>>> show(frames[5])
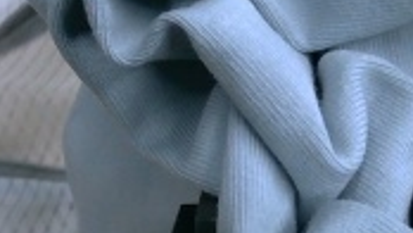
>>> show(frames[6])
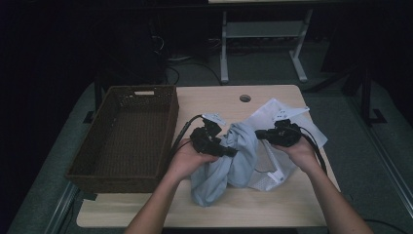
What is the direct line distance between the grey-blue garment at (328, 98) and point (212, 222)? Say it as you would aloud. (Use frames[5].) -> three centimetres
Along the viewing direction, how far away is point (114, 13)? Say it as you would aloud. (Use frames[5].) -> eight centimetres
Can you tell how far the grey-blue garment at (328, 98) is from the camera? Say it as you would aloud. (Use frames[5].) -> eight centimetres
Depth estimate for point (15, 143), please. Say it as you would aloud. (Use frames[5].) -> twenty-four centimetres
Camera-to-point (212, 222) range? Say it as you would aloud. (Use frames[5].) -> eight centimetres
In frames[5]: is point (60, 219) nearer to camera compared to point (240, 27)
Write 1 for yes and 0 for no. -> 0
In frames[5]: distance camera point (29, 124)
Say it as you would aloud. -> twenty-four centimetres
